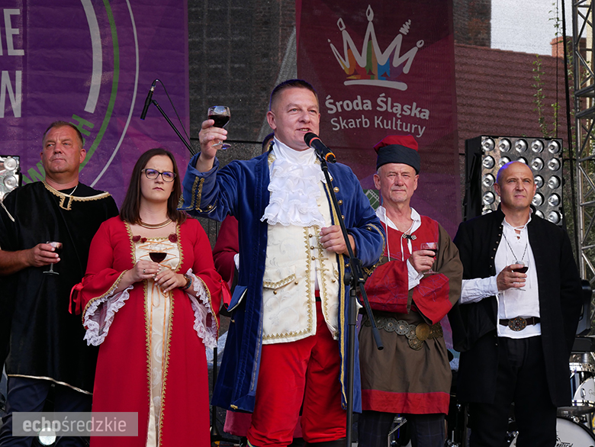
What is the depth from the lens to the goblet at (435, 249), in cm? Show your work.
Edges: (428, 241), (432, 274)
Physical span parallel to the image plane ≈ 14.2 cm
Apparent span = √((432 − 428)² + (274 − 241)²) = 33 px
Focal length ≈ 1890 px
Distance = focal length × physical span ÷ apparent span = 1890 × 14.2 ÷ 33 = 813.3 cm
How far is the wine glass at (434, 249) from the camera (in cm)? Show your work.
Edges: (429, 242), (431, 274)
Physical span parallel to the image plane ≈ 14.0 cm
Apparent span = √((431 − 429)² + (274 − 242)²) = 32 px
Distance = focal length × physical span ÷ apparent span = 1890 × 14.0 ÷ 32 = 826.9 cm
